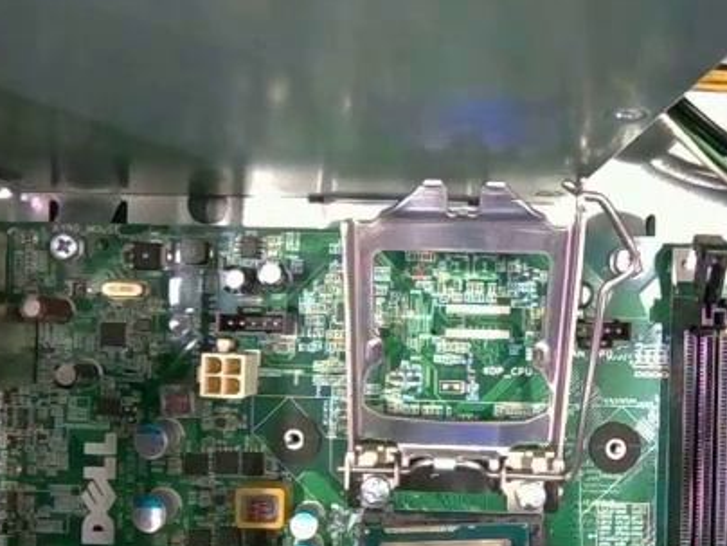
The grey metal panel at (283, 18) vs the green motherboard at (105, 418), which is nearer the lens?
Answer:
I'd say the grey metal panel.
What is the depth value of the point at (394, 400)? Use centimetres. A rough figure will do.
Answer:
The camera is 17 cm from the point at (394, 400).
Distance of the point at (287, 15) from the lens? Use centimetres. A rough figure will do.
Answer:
7 cm, roughly.
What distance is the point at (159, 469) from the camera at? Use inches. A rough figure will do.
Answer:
Close to 7 in.
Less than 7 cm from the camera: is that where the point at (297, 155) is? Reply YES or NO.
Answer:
NO
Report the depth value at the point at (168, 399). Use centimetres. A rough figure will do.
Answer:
Approximately 17 cm.
